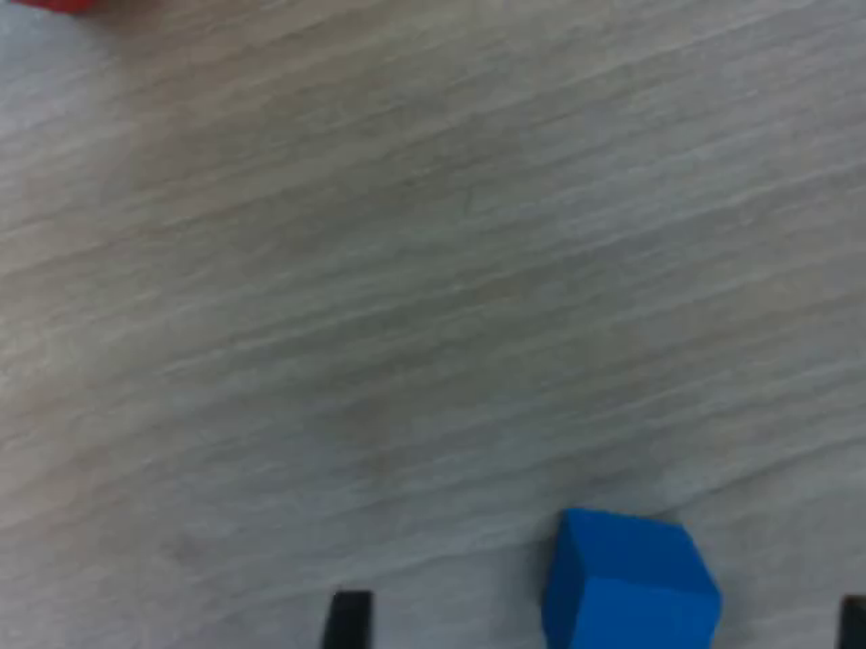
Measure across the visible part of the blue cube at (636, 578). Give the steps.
Actual size ≈ 3.2 cm
Edge pixels: (550, 578), (711, 578)
Size in the image = 711 - 550 = 161 px
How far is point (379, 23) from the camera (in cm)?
14.7
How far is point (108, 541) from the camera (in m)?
0.175
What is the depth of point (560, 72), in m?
0.148
